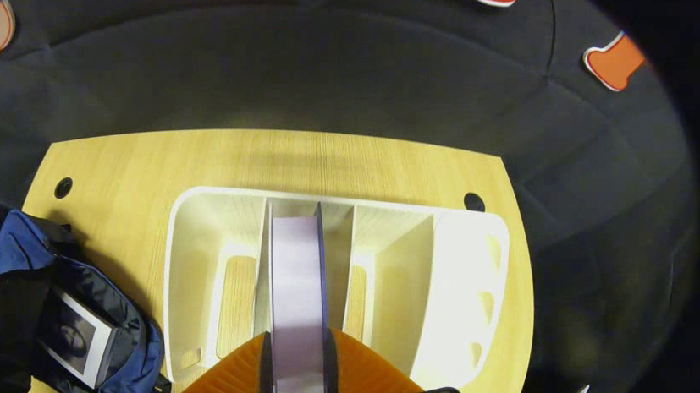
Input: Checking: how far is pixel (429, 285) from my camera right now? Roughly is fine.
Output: 24 centimetres
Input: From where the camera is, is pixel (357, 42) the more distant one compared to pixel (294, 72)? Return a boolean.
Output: false
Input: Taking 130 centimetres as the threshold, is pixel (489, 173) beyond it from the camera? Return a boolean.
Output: false
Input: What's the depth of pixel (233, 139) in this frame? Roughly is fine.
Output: 45 centimetres
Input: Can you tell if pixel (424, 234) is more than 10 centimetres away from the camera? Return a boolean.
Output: true
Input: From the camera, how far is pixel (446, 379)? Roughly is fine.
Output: 22 centimetres
